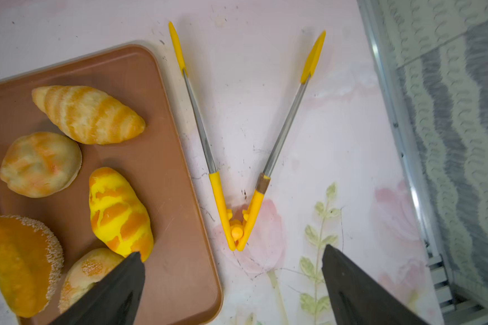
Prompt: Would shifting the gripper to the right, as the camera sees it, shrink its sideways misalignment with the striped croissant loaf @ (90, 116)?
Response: no

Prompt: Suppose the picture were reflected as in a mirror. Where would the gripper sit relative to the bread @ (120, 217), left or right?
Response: left

